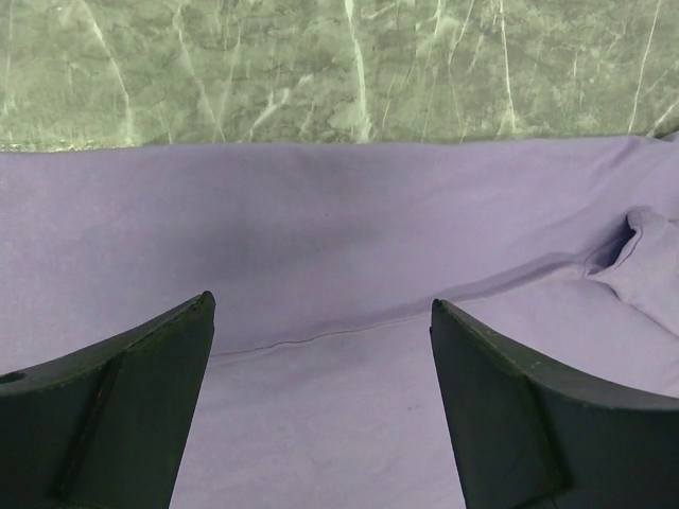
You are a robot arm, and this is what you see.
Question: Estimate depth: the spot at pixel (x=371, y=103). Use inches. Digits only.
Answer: 9.4

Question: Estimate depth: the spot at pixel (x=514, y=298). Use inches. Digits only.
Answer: 12.0

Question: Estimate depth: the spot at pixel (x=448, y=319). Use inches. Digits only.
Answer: 5.0

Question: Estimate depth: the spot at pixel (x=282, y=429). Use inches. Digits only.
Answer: 9.8

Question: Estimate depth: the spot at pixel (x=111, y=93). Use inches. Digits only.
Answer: 7.3

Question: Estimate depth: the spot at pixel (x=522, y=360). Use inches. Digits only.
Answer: 3.5

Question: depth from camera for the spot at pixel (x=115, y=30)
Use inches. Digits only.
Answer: 7.2

